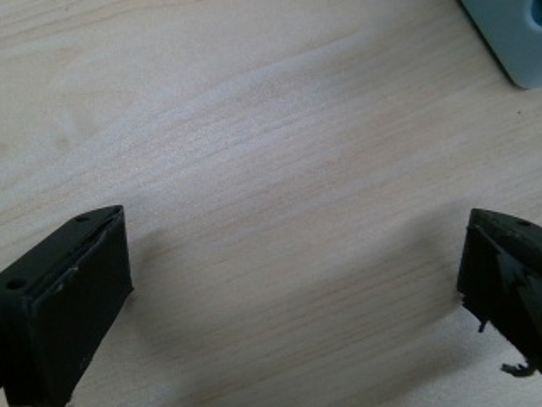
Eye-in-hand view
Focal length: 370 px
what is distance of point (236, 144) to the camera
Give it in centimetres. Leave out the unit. 11
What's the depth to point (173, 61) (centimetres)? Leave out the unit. 11
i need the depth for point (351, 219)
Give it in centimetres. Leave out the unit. 11
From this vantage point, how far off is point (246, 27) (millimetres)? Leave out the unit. 117
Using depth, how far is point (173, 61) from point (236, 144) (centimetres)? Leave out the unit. 3
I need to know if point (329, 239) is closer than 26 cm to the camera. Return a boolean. true
